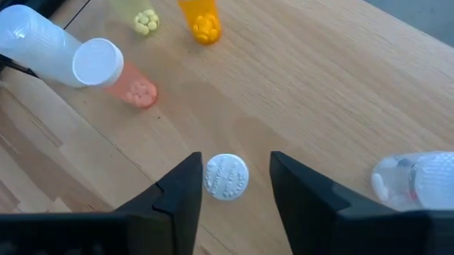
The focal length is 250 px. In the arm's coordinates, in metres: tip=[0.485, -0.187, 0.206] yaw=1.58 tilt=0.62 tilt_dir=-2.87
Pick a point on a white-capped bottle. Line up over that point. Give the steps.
White-capped bottle: at (226, 176)
Where the gripper would land: (240, 161)
Error right in the image: about -0.006 m
Error up in the image: about -0.007 m
Image right, in the arm's axes = (cos(yaw), sin(yaw)) = (cos(1.58), sin(1.58)) = (-0.009, 1.000)
Image up, in the arm's axes = (-sin(yaw), cos(yaw)) = (-1.000, -0.009)
Move = error right * image right + error up * image up = -0.006 * (-0.009, 1.000) + (-0.007) * (-1.000, -0.009) = (0.007, -0.006) m
Goal = tip + move = (0.485, -0.187) + (0.007, -0.006) = (0.492, -0.193) m
Length of the move = sqrt(0.007^2 + (-0.006)^2) = 0.009 m
Already lined up (within 0.02 m)? 0.009 < 0.02, so yes
